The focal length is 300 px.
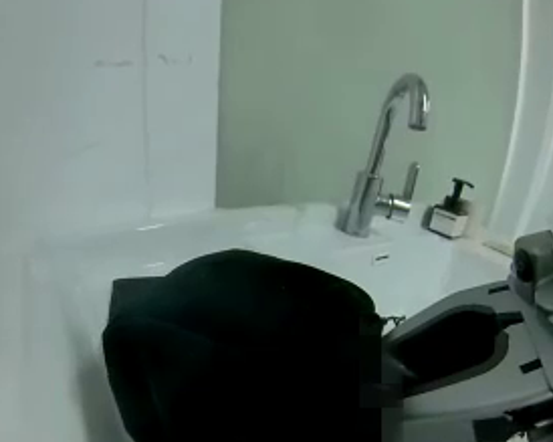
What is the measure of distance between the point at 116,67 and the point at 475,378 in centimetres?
41.0

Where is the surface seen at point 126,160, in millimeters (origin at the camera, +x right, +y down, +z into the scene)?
(-172, -80, 346)

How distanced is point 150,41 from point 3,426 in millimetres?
612

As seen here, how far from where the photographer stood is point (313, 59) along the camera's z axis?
63.8cm

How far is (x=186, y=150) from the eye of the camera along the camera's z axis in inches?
15.19

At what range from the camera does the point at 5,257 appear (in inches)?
10.91

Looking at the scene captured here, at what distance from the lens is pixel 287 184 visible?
0.68m

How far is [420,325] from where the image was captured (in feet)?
0.62

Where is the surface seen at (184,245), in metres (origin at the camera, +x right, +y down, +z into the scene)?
(-0.116, 0.028, 0.382)

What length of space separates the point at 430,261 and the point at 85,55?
2.244 feet

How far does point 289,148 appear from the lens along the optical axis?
0.66 meters

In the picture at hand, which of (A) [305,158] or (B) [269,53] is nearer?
(B) [269,53]

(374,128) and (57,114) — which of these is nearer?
(57,114)

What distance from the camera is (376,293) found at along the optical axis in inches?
20.68

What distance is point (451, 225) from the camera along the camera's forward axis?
715 mm

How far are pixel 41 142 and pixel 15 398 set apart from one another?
0.39 meters

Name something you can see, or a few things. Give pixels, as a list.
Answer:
- bag (245, 368)

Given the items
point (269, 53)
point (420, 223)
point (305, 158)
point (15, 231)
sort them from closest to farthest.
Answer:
point (15, 231) < point (269, 53) < point (305, 158) < point (420, 223)
